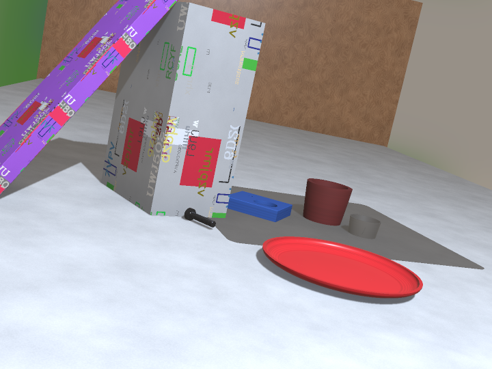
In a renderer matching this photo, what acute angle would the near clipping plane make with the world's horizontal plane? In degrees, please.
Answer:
About 80 deg.
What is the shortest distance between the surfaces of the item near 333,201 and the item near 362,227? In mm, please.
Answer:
About 12 mm.
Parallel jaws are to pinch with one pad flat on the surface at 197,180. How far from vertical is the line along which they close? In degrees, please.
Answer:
About 90 deg.
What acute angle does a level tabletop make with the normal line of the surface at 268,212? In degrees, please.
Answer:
About 1 deg.
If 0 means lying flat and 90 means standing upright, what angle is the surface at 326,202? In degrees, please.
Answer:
About 84 deg.
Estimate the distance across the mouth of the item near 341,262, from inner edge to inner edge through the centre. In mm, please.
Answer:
About 125 mm.
